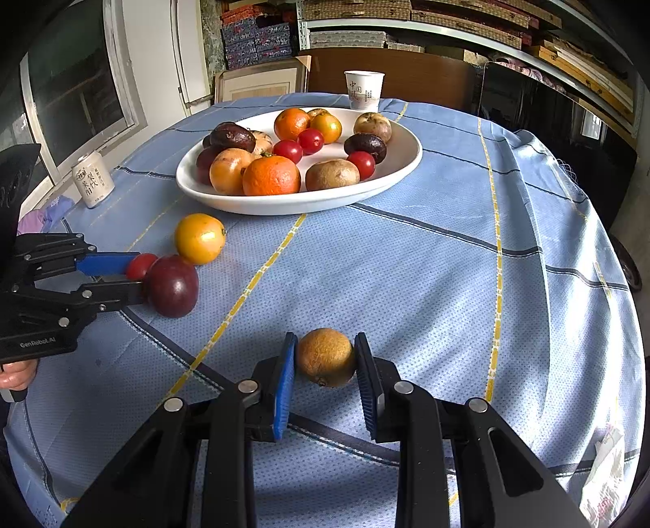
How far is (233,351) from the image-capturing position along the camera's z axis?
132 mm

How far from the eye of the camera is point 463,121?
1.245 ft

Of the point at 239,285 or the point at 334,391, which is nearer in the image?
the point at 334,391

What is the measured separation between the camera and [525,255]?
0.513 ft

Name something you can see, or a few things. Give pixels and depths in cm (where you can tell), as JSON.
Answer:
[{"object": "crumpled plastic wrapper", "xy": [605, 467]}, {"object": "white oval plate", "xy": [284, 205], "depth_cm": 16.0}, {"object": "round table", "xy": [406, 264], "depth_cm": 16.5}, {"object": "yellow-orange fruit", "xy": [200, 239], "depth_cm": 15.1}, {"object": "paper cup", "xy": [364, 90], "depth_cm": 35.2}, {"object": "dark red plum", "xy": [173, 286], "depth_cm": 13.0}]

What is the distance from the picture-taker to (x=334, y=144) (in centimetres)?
27.9

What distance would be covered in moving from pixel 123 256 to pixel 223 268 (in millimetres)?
85

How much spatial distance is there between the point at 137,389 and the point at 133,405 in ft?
0.036

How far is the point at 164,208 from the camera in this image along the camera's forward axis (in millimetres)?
229

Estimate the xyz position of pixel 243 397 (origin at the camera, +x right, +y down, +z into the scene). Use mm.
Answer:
(-27, 39, 72)

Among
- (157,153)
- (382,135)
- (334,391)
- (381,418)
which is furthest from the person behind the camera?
(157,153)

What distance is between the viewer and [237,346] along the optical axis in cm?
13.4

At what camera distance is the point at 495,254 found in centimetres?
16.5

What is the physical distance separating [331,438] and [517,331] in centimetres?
12.8

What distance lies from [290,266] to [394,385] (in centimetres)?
11.1

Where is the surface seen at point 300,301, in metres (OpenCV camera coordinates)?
(-0.016, 0.015, 0.150)

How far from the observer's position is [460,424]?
6.3 centimetres

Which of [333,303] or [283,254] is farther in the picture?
[283,254]
